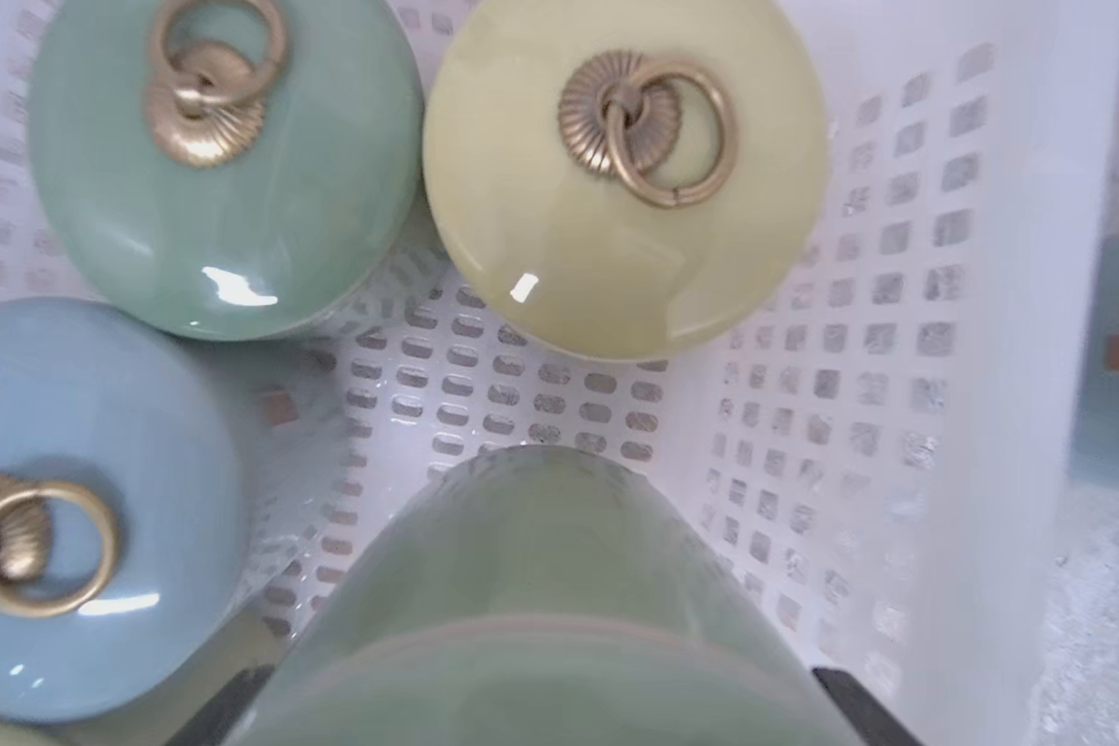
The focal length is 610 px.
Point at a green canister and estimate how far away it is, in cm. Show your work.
Location: (225, 93)
Opposite edges: (31, 158), (422, 104)
Size in pixels = √((422 - 31)² + (158 - 104)²) = 395 px
Actual size ≈ 7.6 cm
Depth = focal length × actual size / size in pixels = 610 × 7.6 / 395 = 11.7 cm
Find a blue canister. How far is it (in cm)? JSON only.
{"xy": [67, 451], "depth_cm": 11.9}
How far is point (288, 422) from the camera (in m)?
0.158
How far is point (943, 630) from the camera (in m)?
0.111
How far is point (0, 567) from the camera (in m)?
0.114
